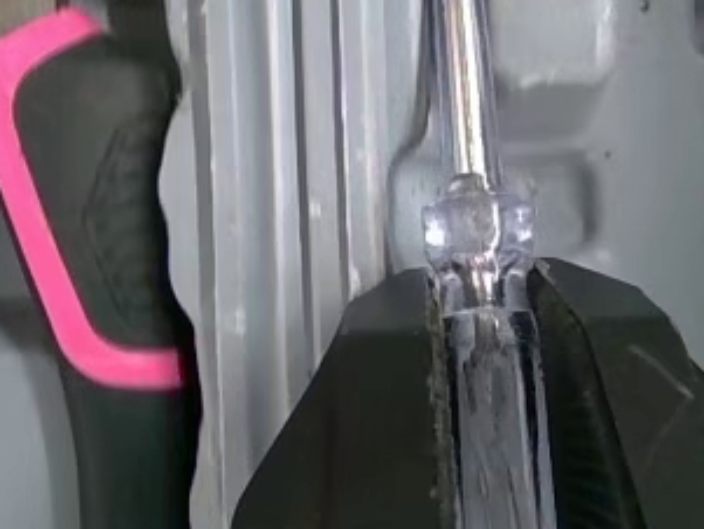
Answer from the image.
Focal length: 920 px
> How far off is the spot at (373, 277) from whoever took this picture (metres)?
0.108 m
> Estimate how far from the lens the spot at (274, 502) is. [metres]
0.067 m
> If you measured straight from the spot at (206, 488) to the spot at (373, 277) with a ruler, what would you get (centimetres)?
3.0 cm
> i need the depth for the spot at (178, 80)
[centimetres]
10.7 cm
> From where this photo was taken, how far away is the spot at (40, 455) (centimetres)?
11.8 cm
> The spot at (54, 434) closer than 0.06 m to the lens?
no
